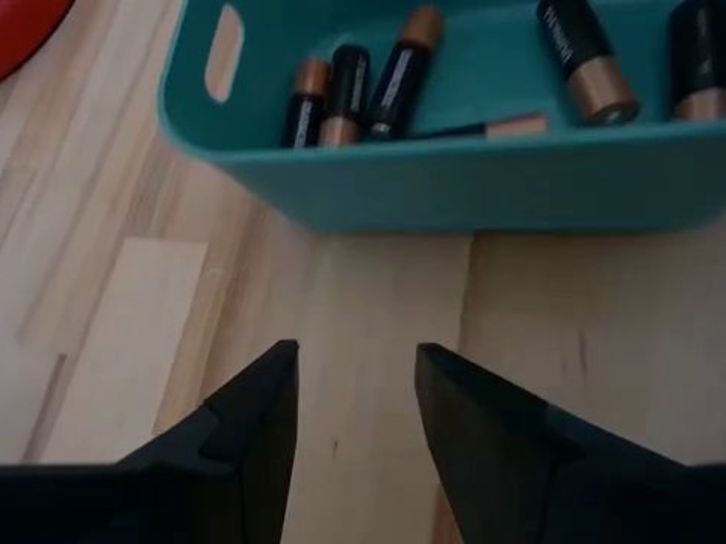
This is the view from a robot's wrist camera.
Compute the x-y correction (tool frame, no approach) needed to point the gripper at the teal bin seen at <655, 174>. 59 mm to the right, 41 mm up.
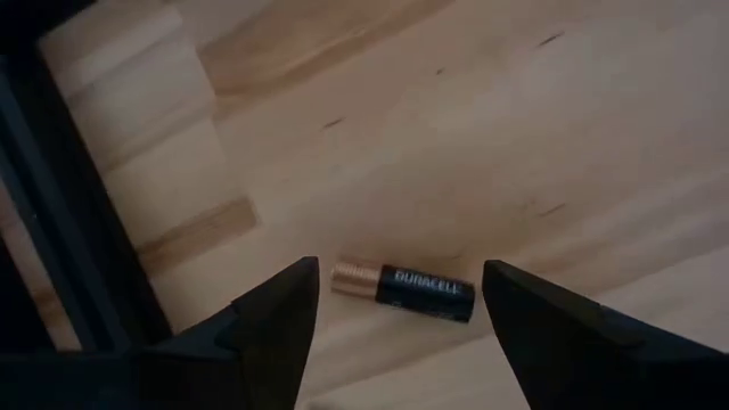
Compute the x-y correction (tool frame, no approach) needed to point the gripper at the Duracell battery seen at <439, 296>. 14 mm to the right, 16 mm down.
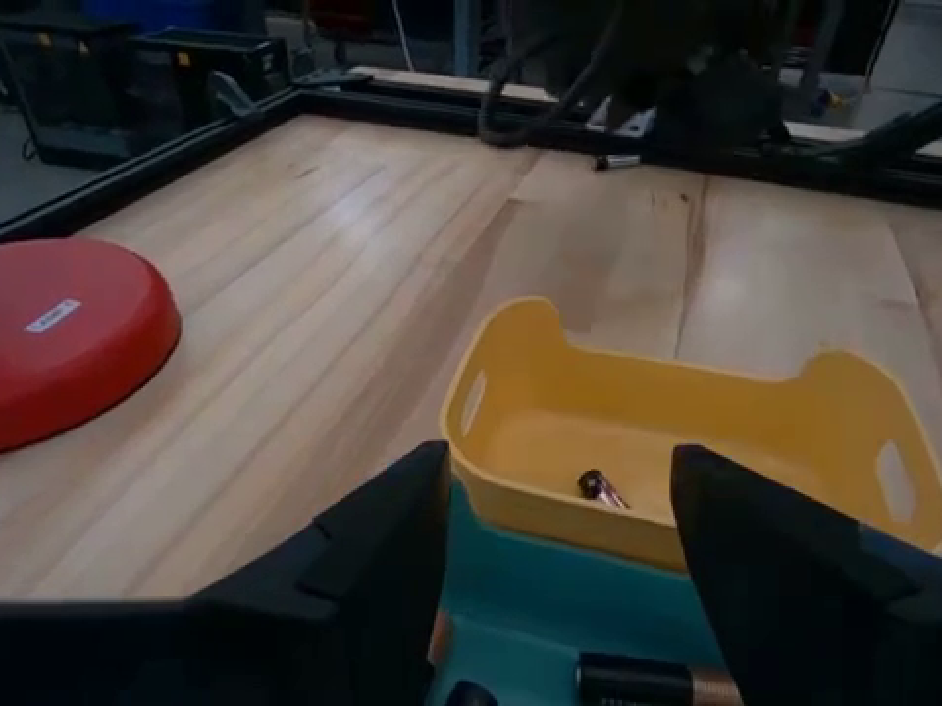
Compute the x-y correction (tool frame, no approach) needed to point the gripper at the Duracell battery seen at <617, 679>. 24 mm to the right, 98 mm down.
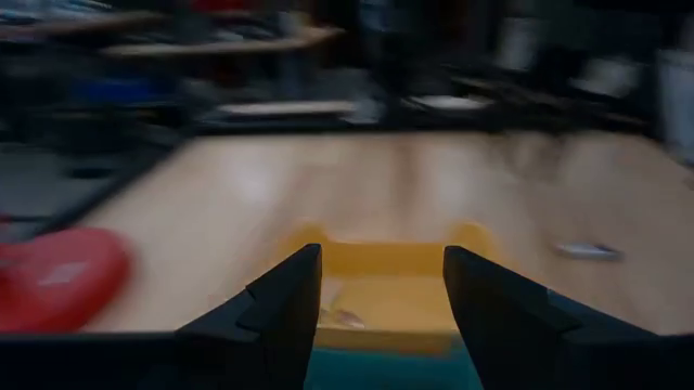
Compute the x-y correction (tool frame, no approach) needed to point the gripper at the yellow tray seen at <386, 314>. 18 mm to the right, 118 mm down.
